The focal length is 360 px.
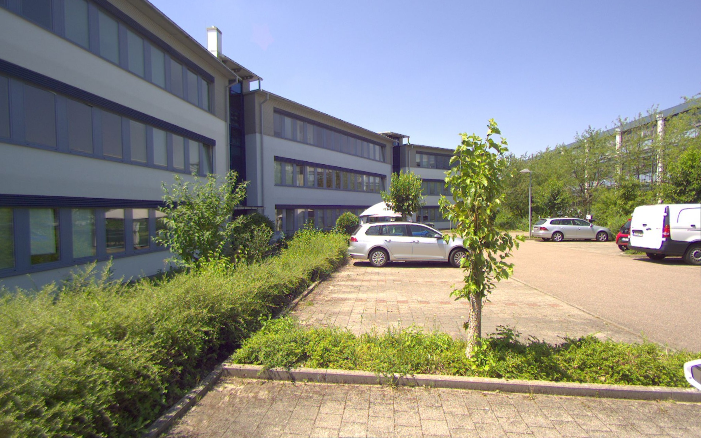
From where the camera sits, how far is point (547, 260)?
12221 mm

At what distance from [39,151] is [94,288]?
4.05 metres

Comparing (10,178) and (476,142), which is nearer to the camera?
(476,142)

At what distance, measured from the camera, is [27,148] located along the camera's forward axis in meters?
9.54

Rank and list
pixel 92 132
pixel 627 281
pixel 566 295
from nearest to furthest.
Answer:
1. pixel 566 295
2. pixel 627 281
3. pixel 92 132

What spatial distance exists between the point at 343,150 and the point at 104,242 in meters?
22.0

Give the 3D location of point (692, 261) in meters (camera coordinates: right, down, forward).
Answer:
(10.62, 1.19, 11.26)

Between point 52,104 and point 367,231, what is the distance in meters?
9.96

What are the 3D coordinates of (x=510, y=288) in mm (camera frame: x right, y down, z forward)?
(3418, 1387, 7802)

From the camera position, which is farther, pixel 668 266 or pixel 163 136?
pixel 163 136

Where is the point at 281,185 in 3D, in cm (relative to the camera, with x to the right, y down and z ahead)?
(-503, -247, 2531)

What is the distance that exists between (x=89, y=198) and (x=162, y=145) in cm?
448

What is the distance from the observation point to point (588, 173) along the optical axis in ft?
111

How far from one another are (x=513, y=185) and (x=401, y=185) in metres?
28.3

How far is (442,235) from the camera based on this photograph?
3.47 m

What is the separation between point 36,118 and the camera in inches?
393

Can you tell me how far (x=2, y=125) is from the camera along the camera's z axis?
30.0ft

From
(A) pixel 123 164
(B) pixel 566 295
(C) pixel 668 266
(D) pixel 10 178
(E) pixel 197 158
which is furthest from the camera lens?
(E) pixel 197 158

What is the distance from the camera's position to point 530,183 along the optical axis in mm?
34078

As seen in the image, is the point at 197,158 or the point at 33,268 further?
the point at 197,158

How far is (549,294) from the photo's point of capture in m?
7.18

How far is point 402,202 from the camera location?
14.3 metres

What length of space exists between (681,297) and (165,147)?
680 inches
